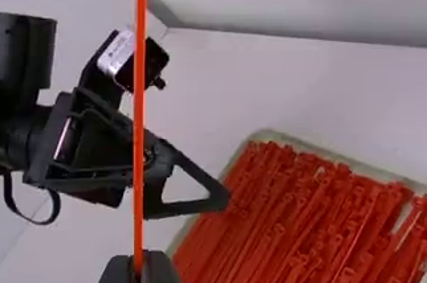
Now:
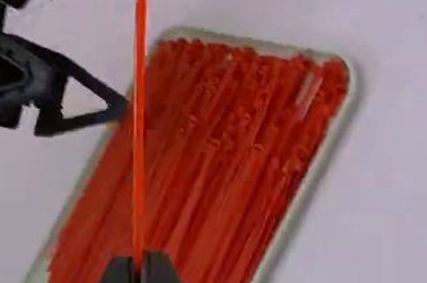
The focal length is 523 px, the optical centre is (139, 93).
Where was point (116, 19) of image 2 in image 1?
[204, 109]
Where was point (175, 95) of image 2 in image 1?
[263, 199]
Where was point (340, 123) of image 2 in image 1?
out of view
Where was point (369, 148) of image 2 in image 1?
out of view
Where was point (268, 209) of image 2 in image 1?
out of view
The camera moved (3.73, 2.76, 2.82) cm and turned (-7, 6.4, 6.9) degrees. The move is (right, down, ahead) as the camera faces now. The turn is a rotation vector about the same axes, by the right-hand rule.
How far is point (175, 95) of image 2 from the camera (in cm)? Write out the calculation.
Same point in image 1: (263, 199)
Lens distortion: small
Corrected for the turn = (263, 199) rotated by (7, -6.4, -6.9) degrees = (209, 121)
Parallax in x = 209 − 175 = 34 px
Pixels from centre = 209 − 139 = 70 px
Depth = (focal length × move right − pixels from centre × move ahead) ÷ parallax = (523 × 3.73 − 70 × 2.82) ÷ 34 = (1950.79 − 197.4) ÷ 34 = 1753.39 ÷ 34 = 51.6 cm
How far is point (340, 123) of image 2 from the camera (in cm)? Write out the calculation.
Same point in image 1: out of view, so can't triangulate
Estimated depth ≈ 36.0 cm
